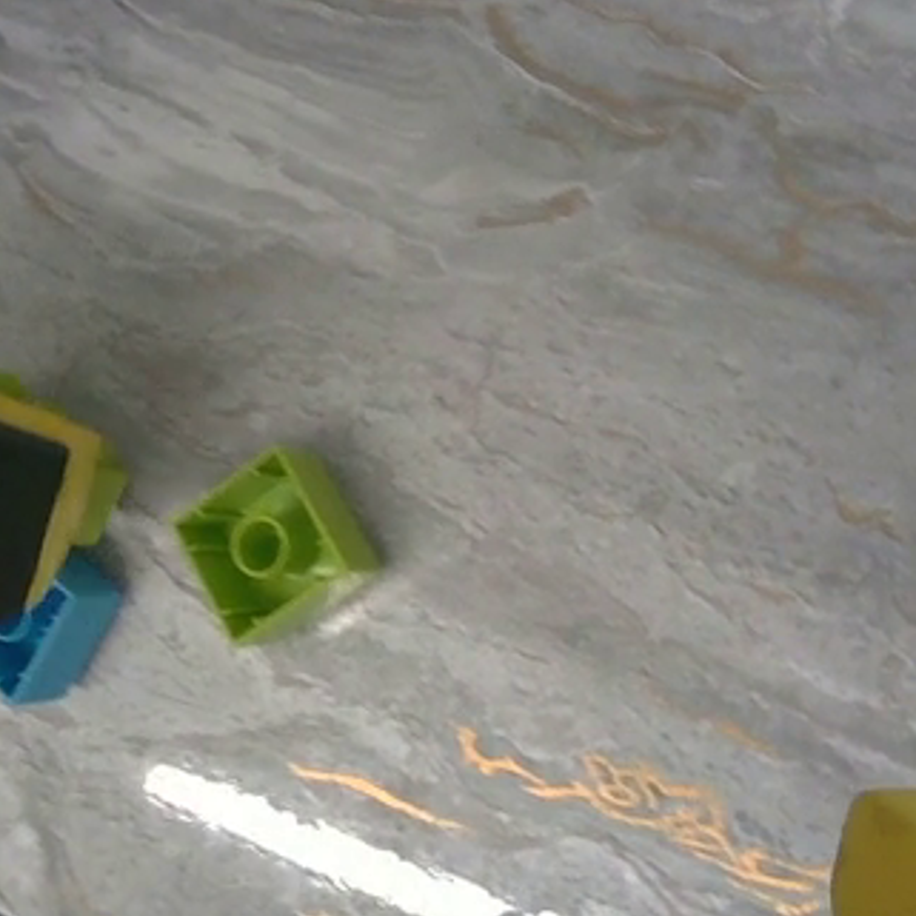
**Question:** Which direction, left or right, is a sideways-moving arm going if it passes over the lime green brick @ x=278, y=546 before the blue lego @ x=38, y=652? Answer in JSON.
**Answer:** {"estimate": "left"}

**Question:** Measuring the gap starting at the gripper and ending at the blue lego @ x=38, y=652, which direction would the ruler point, from the camera's view, left or right? Answer in JSON.
**Answer:** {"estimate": "left"}

